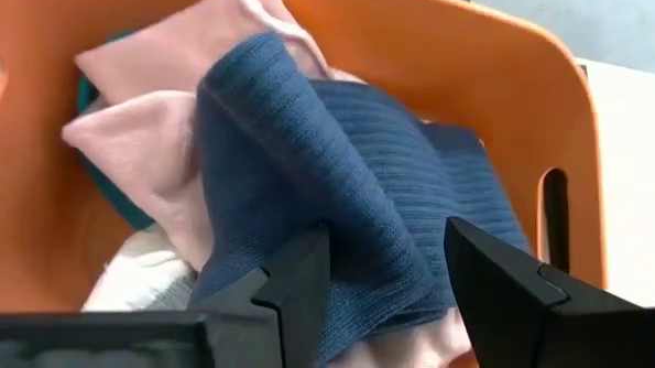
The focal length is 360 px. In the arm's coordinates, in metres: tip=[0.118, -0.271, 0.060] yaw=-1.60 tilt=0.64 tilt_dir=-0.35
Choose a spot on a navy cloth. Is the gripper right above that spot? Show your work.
Navy cloth: at (374, 236)
Going straight down, the gripper lands at: (393, 230)
Offset right in the image: about -0.009 m
Offset up in the image: about -0.002 m
Image right, in the arm's axes = (cos(yaw), sin(yaw)) = (cos(-1.60), sin(-1.60)) = (-0.029, -1.000)
Image up, in the arm's axes = (-sin(yaw), cos(yaw)) = (1.000, -0.029)
Move = offset right * image right + offset up * image up = -0.009 * (-0.029, -1.000) + (-0.002) * (1.000, -0.029) = (-0.002, 0.009) m
New position = tip + move = (0.118, -0.271) + (-0.002, 0.009) = (0.116, -0.262) m
Distance to move = sqrt((-0.002)^2 + 0.009^2) = 0.009 m
Lined up (within 0.02 m)? 0.009 < 0.02, so yes
